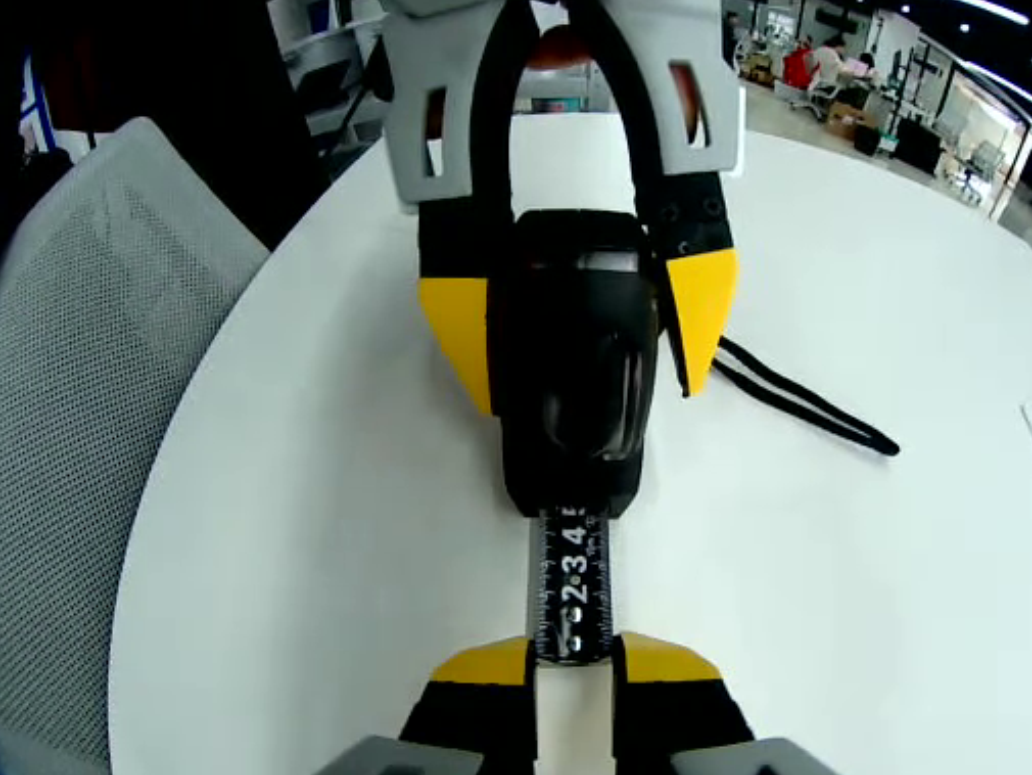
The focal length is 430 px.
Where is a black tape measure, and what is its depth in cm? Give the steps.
Location: (569, 604)
Edge pixels: (534, 585), (607, 585)
Size in the image = 607 − 534 = 73 px
Actual size ≈ 2.2 cm
Depth = focal length × actual size ÷ size in the image = 430 × 2.2 ÷ 73 = 13.0 cm
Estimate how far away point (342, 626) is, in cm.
12.7
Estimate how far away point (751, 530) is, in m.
0.151
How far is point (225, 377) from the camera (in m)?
0.191
